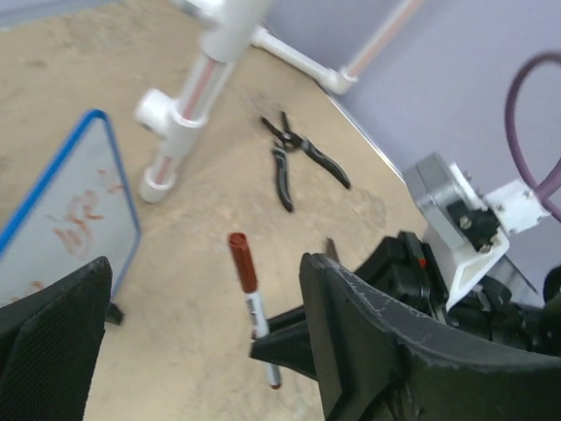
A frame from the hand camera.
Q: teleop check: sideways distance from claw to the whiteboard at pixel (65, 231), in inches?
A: 4.5 to the left
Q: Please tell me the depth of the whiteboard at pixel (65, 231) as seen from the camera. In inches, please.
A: 11.9
